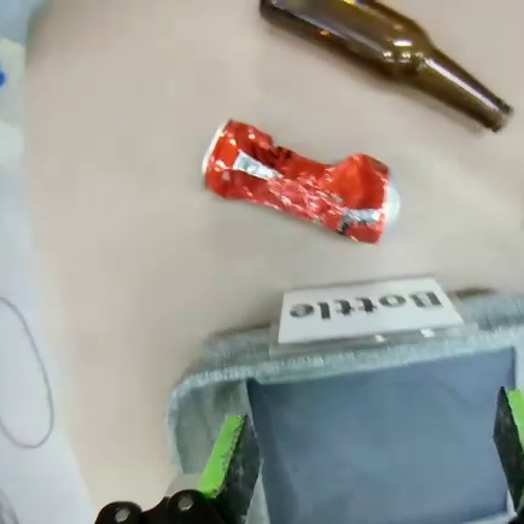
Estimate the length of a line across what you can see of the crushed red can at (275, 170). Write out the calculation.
Actual span ~ 12.6 cm
Edge pixels: (209, 149), (398, 209)
Span in the image = sqrt((398 - 209)**2 + (209 - 149)**2) = 198 px
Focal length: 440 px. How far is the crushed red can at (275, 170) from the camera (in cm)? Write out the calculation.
Distance = focal length * actual span / span in the image = 440 * 12.6 / 198 = 28.0 cm
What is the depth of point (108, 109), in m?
0.312
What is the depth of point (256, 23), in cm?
30.3
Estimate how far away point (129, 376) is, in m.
0.332
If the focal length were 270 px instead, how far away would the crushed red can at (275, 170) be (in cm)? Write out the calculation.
Distance = focal length * actual span / span in the image = 270 * 12.6 / 198 = 17.2 cm
